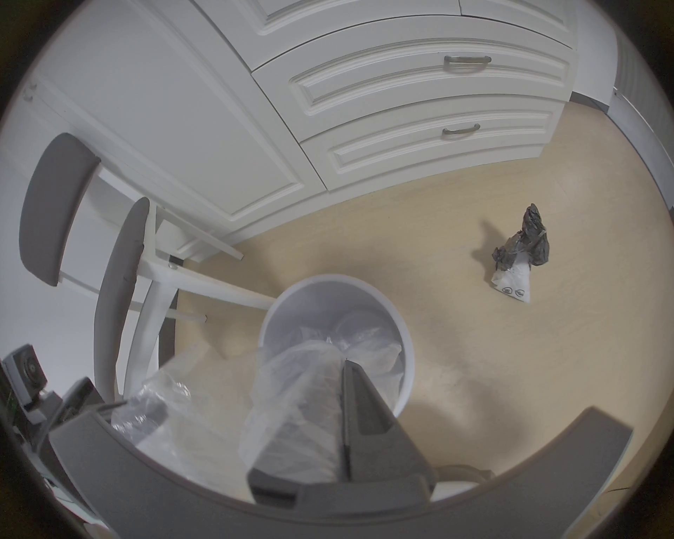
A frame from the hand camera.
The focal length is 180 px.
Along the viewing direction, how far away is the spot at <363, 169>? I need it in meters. About 0.458m.
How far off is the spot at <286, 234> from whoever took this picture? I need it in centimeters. About 64.2cm.
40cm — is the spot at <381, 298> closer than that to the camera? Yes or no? Yes.
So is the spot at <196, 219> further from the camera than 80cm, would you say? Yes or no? No.
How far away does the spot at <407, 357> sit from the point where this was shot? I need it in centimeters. About 18.1cm.
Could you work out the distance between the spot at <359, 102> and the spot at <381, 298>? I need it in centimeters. About 37.7cm.
